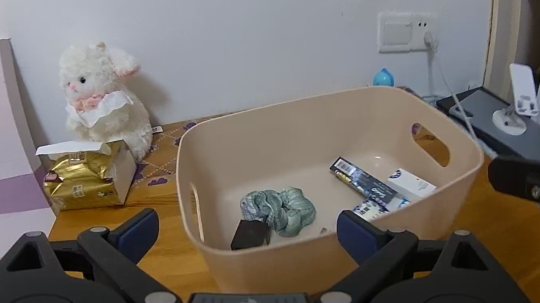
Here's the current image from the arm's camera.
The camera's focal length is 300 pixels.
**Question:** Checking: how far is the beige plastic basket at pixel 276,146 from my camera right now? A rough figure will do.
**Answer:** From where the picture was taken, the beige plastic basket at pixel 276,146 is about 40 cm away.

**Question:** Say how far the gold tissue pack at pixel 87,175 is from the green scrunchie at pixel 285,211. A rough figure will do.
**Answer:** The green scrunchie at pixel 285,211 lies at a distance from the gold tissue pack at pixel 87,175 of about 30 cm.

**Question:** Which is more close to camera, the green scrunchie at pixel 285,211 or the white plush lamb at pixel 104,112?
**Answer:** In the depth comparison of the green scrunchie at pixel 285,211 and the white plush lamb at pixel 104,112, the closer one is the green scrunchie.

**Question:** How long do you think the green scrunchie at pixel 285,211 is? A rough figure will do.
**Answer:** Judging from the image, the green scrunchie at pixel 285,211 is about 9 cm long.

